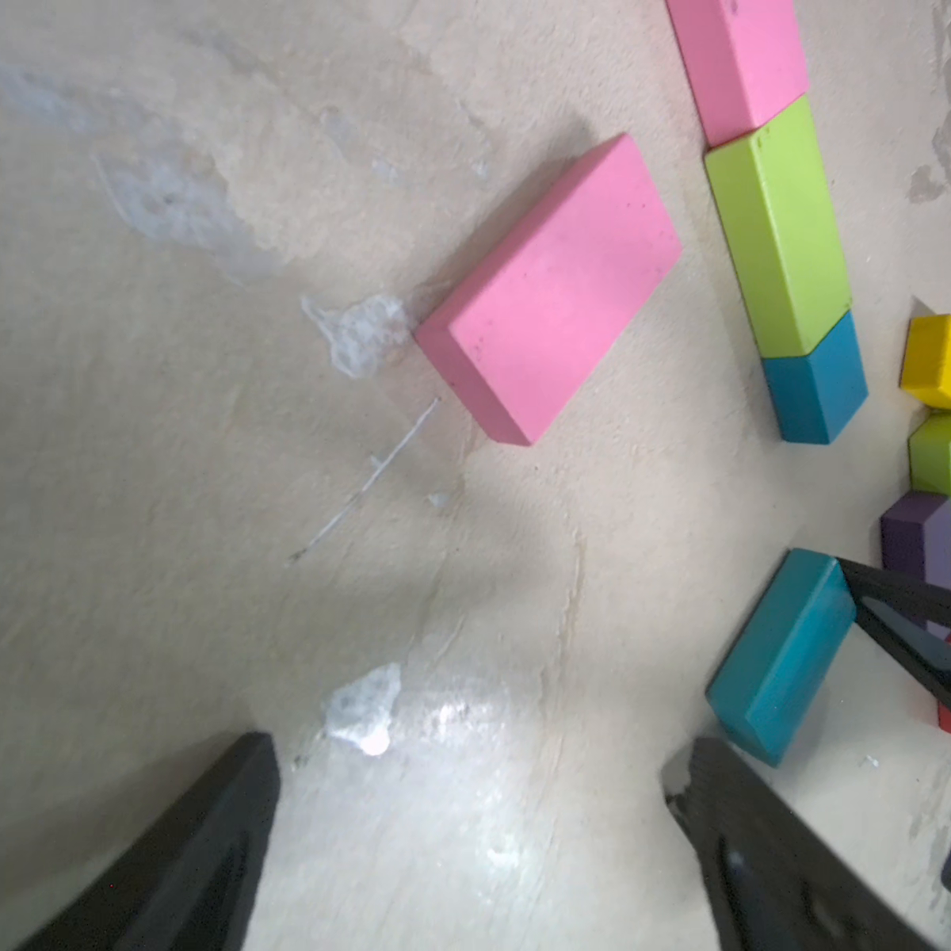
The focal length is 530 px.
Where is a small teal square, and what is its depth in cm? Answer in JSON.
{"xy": [815, 378], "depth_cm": 15.3}
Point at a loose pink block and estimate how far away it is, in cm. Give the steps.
Location: (550, 287)
Edge pixels: (461, 400), (658, 194)
Apparent size = sqrt((658 - 461)^2 + (400 - 194)^2) = 285 px
Physical size: about 5.8 cm
Distance = focal length * physical size / apparent size = 530 * 5.8 / 285 = 10.8 cm
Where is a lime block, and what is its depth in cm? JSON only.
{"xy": [780, 231], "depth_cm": 13.8}
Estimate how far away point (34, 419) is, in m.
0.074
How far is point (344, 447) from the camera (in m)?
0.097
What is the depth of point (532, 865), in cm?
12.9
